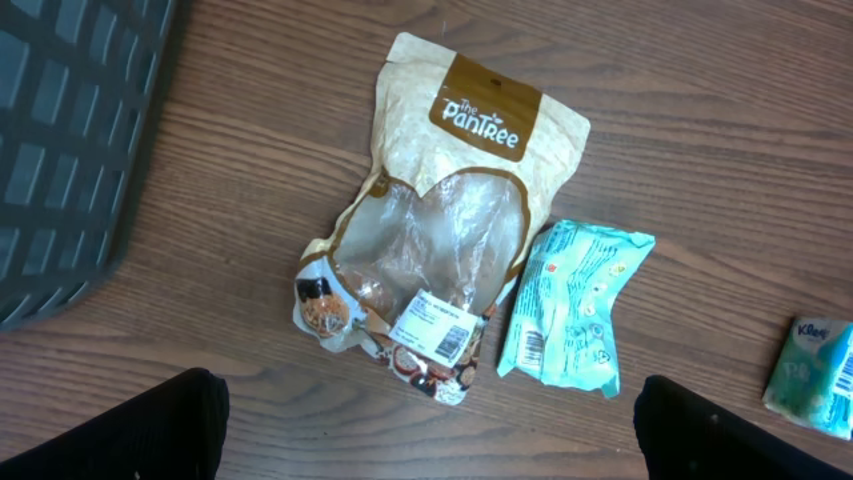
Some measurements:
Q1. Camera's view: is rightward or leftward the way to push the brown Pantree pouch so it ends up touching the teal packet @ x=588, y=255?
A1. rightward

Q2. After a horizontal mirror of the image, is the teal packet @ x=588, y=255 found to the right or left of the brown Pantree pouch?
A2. left

